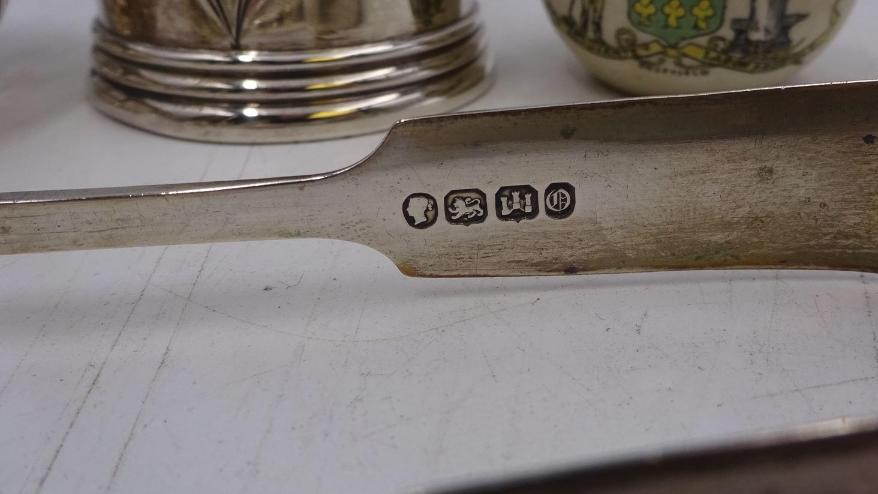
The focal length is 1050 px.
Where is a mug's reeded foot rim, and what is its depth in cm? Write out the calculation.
Pixel: (288, 86)
Endpoints: (90, 96), (492, 80)
Size in the image = sqrt((492 - 90)^2 + (96 - 80)^2) = 402 px
Real size ≈ 6.0 cm
Depth = focal length * real size / size in the image = 1050 * 6.0 / 402 = 15.7 cm
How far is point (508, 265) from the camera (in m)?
0.123
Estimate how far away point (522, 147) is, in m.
0.121
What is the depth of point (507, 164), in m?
0.121
